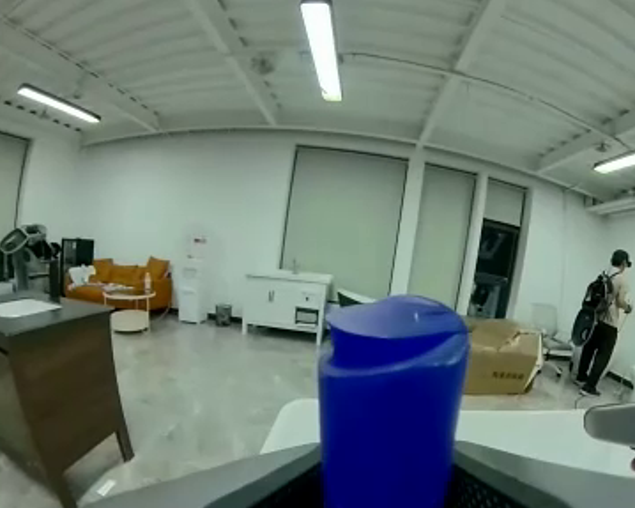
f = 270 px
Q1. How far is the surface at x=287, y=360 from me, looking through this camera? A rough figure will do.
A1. 2.4m.

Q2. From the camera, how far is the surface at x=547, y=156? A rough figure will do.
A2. 2.6m.

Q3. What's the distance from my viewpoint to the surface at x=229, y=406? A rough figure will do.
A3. 1.5m.

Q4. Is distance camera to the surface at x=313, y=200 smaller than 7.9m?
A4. Yes.

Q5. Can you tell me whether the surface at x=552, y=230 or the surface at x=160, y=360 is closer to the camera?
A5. The surface at x=160, y=360.

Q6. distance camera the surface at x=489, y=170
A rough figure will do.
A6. 3.3m.

